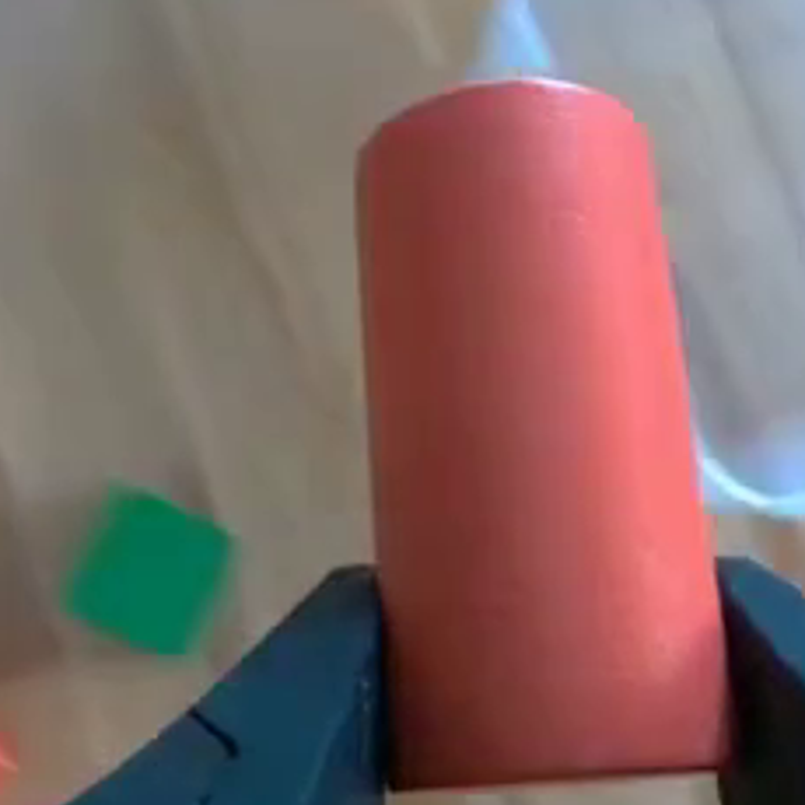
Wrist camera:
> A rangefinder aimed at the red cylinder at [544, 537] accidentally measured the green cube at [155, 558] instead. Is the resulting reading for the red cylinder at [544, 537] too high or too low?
too high
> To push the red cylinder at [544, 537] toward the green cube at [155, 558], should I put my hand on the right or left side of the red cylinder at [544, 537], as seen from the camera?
right
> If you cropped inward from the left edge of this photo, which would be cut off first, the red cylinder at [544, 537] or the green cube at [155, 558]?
the green cube
